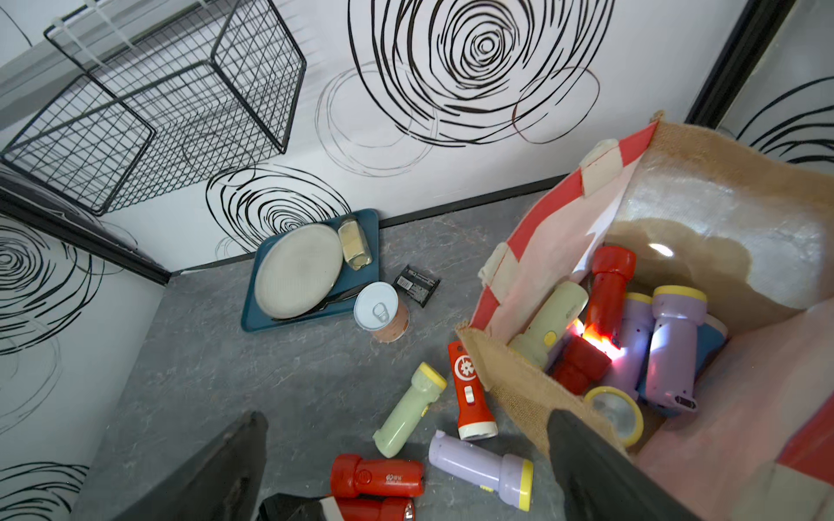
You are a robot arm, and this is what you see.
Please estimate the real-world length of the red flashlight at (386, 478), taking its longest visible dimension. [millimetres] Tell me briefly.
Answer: The maximum extent of the red flashlight at (386, 478) is roughly 121mm.
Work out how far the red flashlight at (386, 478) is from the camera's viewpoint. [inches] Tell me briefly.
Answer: The z-distance from the camera to the red flashlight at (386, 478) is 14in.
